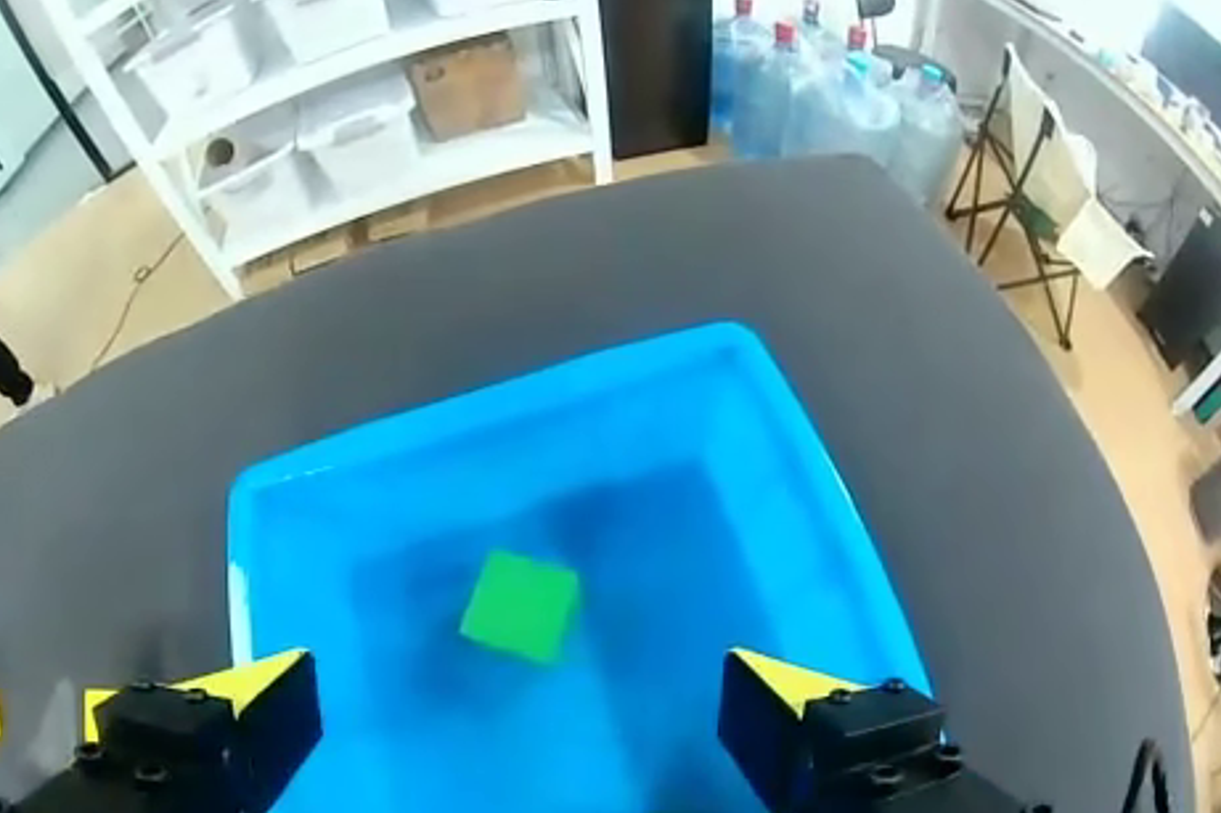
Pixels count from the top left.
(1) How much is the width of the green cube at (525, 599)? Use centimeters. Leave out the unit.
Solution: 3.1
